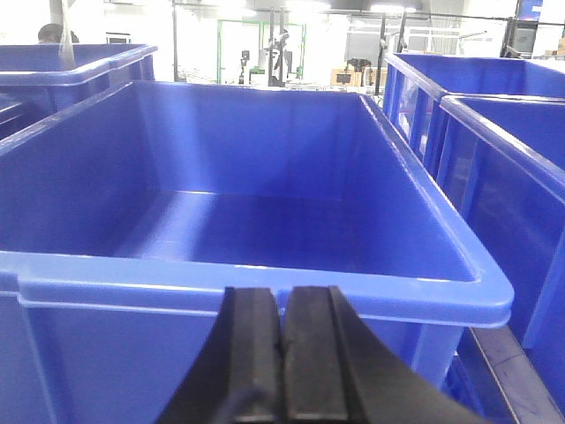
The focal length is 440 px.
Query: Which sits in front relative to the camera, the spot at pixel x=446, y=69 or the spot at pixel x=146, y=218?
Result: spot at pixel x=146, y=218
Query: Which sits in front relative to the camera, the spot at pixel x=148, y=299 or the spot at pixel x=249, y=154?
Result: spot at pixel x=148, y=299
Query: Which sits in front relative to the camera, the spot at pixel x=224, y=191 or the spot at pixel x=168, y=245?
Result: spot at pixel x=168, y=245
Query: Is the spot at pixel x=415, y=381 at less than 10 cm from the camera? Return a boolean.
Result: True
